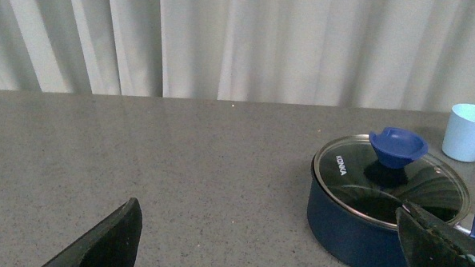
wrist-cam vertical offset from the gripper's centerline to the pot near x=357, y=224 = 163 mm down
the pot near x=357, y=224 left/right of gripper = right
forward reach from fingertips to the pot near x=357, y=224 = 163 mm
